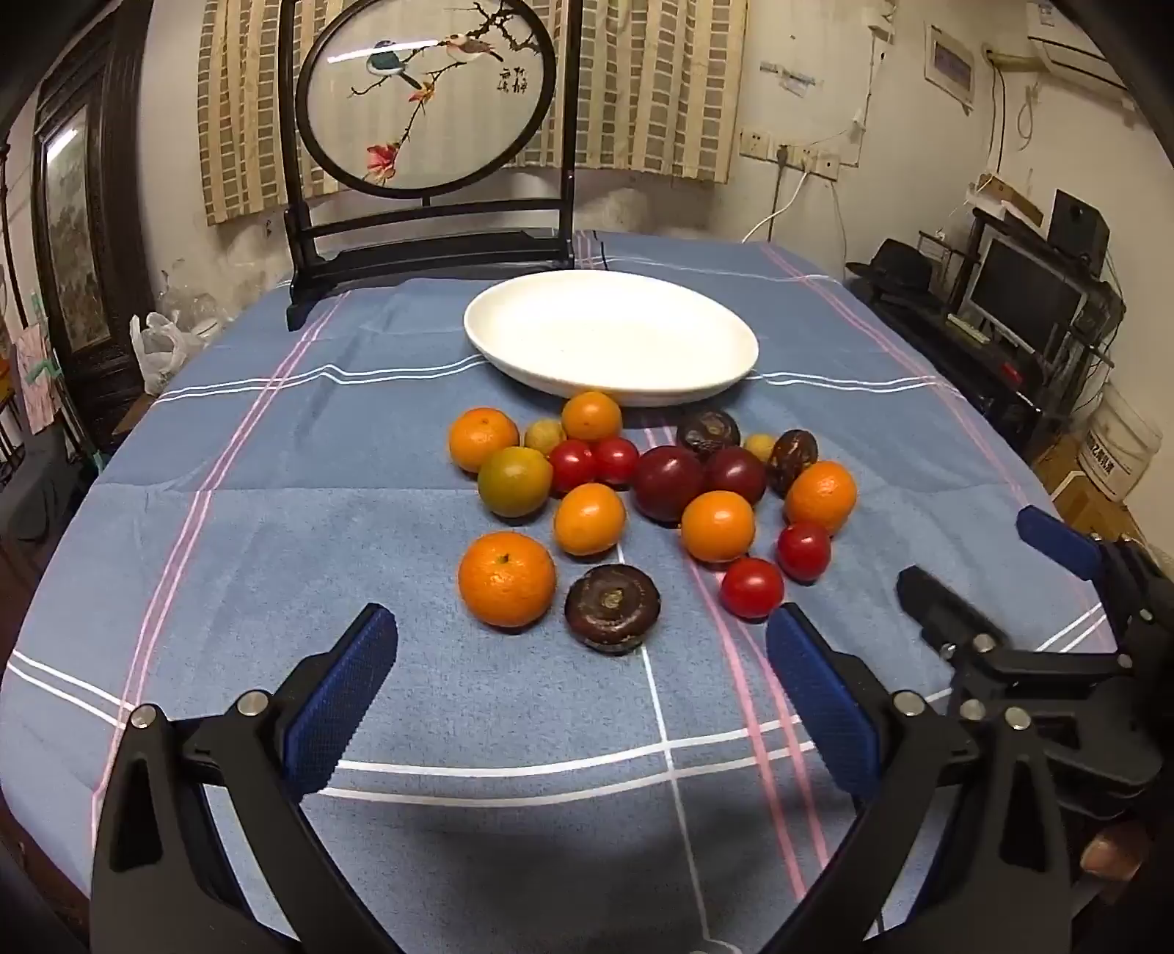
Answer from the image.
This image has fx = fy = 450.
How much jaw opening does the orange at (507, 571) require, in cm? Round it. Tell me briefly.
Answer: I'd estimate 4 centimetres.
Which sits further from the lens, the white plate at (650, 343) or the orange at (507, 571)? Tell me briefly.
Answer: The white plate is further.
